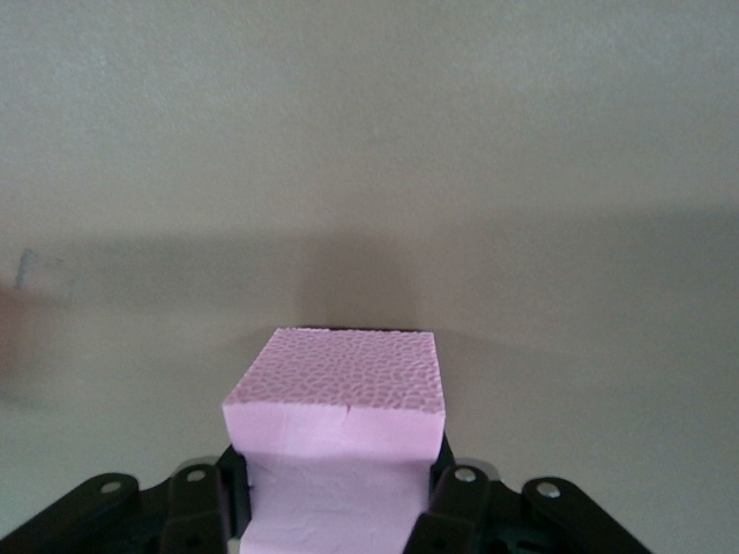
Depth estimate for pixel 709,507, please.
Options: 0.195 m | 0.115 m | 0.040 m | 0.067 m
0.195 m
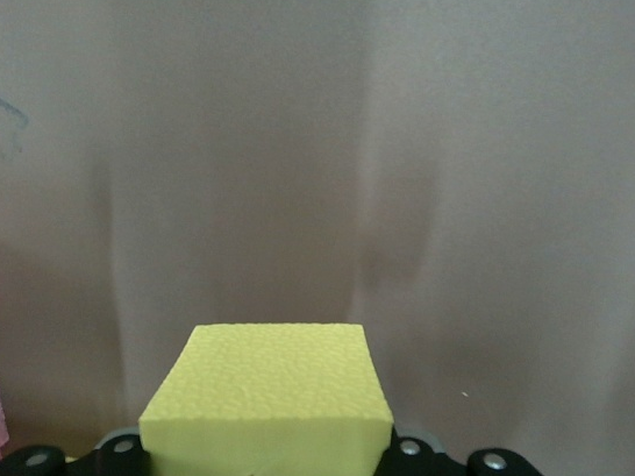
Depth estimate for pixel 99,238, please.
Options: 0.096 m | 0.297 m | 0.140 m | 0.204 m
0.204 m
